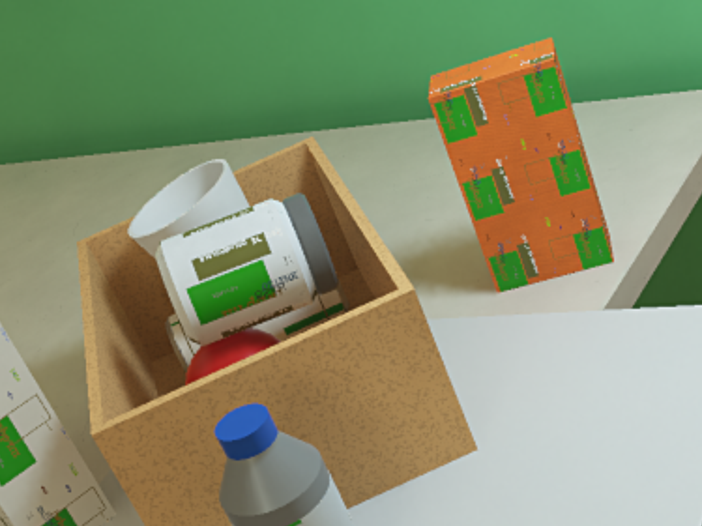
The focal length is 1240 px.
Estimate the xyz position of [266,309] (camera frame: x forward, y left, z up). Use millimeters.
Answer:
(787, 53, -30)

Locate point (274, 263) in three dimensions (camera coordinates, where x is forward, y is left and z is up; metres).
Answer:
(0.774, 0.048, 0.000)

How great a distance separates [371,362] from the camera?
716 mm

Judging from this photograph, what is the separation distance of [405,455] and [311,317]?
0.213 metres

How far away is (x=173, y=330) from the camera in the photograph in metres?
0.927

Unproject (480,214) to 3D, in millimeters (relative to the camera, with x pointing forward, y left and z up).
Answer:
(879, -91, 34)

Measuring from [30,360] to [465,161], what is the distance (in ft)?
1.527

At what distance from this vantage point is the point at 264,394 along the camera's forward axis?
708mm

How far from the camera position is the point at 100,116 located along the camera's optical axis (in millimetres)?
1562

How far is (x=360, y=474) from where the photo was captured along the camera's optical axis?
74.4cm

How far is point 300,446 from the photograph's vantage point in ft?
2.125

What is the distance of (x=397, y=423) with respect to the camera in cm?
73.6

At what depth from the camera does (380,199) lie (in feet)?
3.701

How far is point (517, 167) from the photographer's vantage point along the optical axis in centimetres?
85.9
